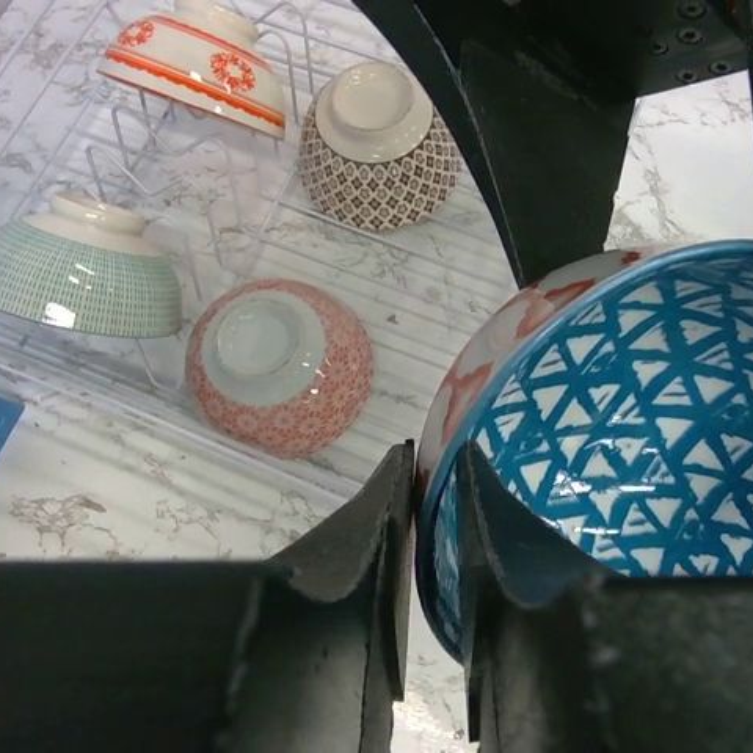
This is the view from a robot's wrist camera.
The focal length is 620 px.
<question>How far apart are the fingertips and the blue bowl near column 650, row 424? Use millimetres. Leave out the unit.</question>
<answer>73</answer>
